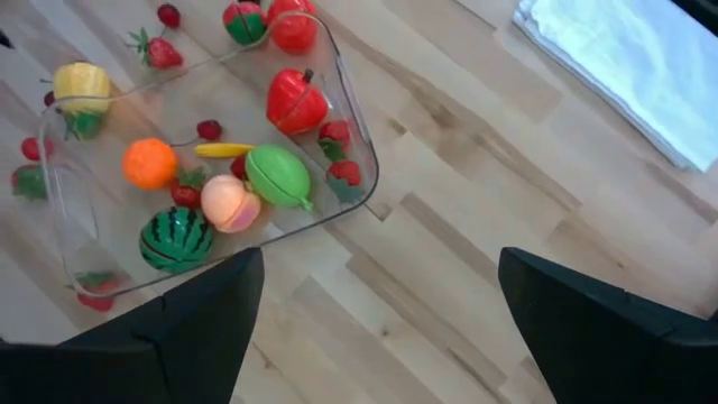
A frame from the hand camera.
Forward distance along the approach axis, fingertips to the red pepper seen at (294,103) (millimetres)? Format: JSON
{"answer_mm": 250}
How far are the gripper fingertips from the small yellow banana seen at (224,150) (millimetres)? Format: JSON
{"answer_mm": 287}
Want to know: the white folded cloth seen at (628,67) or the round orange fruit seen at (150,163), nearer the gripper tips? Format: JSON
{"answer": "round orange fruit"}
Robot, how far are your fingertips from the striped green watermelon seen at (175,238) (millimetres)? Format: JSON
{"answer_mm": 275}
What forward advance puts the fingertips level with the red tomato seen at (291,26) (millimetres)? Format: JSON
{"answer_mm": 301}
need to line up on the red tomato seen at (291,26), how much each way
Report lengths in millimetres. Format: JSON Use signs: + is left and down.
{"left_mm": 76, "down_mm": -91}
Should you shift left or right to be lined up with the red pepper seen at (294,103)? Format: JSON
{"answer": "left"}
